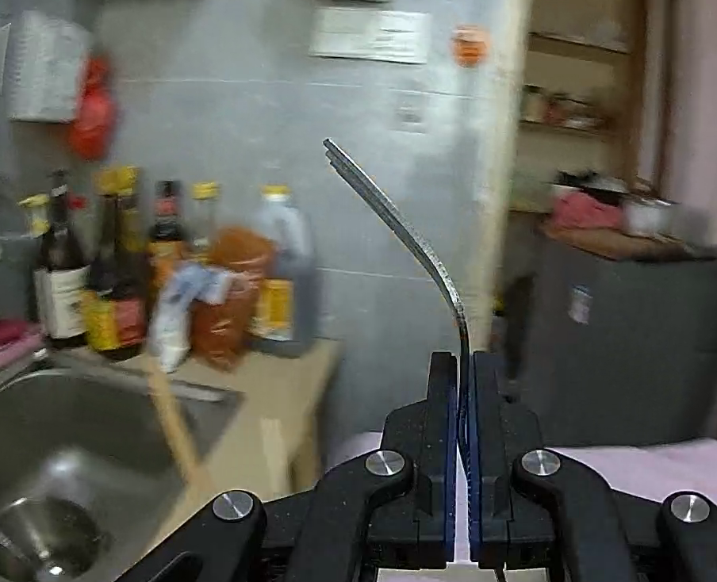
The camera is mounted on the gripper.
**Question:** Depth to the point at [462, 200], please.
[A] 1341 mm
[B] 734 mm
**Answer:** B

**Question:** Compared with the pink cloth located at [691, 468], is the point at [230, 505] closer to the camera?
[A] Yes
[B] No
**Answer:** A

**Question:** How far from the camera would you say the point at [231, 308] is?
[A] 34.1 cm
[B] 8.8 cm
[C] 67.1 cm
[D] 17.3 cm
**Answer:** C

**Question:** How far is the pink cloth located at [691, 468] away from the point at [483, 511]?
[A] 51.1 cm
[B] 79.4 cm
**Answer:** A

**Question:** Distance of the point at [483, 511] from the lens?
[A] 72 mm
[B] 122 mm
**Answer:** A

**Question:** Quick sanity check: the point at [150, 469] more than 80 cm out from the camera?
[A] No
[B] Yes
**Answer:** A

